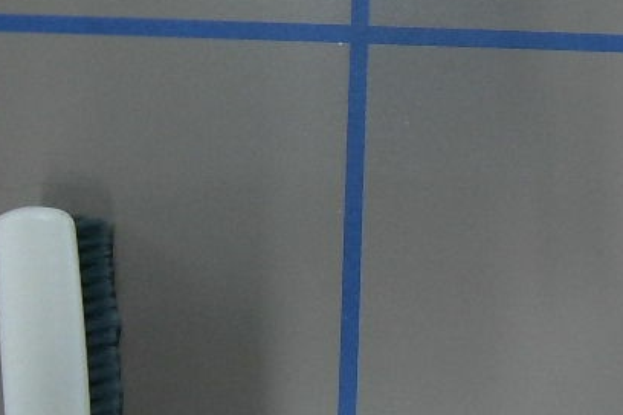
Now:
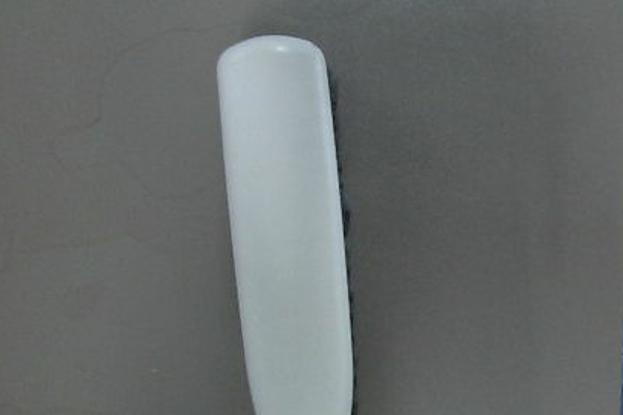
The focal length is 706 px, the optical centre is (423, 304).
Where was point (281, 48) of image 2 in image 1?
[38, 216]
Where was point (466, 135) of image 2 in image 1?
[213, 267]
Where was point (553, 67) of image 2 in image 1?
[280, 216]
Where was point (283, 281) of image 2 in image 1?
[43, 386]
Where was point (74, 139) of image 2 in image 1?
out of view
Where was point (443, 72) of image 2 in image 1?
[195, 220]
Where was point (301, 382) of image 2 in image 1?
out of view
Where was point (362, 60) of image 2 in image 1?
[133, 211]
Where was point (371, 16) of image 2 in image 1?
[140, 178]
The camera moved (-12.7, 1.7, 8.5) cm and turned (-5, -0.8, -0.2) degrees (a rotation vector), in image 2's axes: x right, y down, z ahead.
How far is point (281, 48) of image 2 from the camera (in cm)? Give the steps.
Match in image 1: (38, 216)
Lens distortion: small
Without the rotation = (38, 216) rotated by (5, 0.8, 0.2) degrees = (46, 152)
Shift in x = 46 - 281 = -235 px
Pixels from centre = 46 - 423 = -377 px
Depth = (focal length * move right - pixels from centre * move ahead) / shift = (706 * (-12.7) - (-377) * 8.5) / (-235) = (-8966.2 - (-3204.5)) / (-235) = -5761.7 / (-235) = 24.5 cm
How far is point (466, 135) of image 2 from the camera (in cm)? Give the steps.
Match in image 1: (213, 267)
Lens distortion: small
Without the rotation = (213, 267) rotated by (5, 0.8, 0.2) degrees = (222, 204)
Shift in x = 222 - 466 = -244 px
Pixels from centre = 222 - 423 = -201 px
Depth = (focal length * move right - pixels from centre * move ahead) / shift = (706 * (-12.7) - (-201) * 8.5) / (-244) = (-8966.2 - (-1708.5)) / (-244) = -7257.7 / (-244) = 29.7 cm
